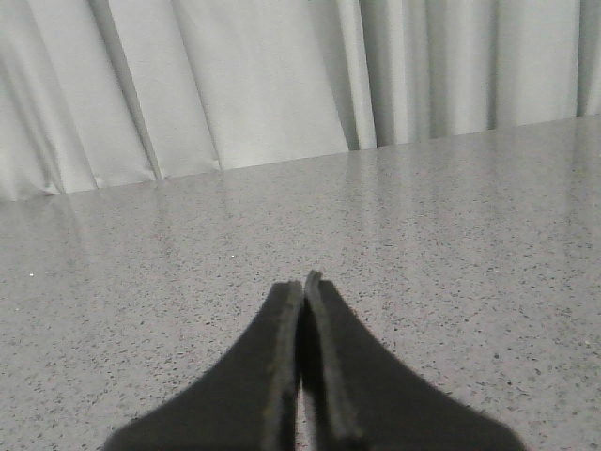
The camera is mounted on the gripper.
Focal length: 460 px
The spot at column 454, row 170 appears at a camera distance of 54 cm.
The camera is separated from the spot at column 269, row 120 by 68 cm.
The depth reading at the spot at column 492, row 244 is 36 cm.
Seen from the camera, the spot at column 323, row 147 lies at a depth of 70 cm.
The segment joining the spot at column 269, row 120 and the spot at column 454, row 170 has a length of 28 cm.
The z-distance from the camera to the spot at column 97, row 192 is 69 cm.
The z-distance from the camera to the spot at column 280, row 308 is 10 cm.
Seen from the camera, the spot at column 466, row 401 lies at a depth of 21 cm.
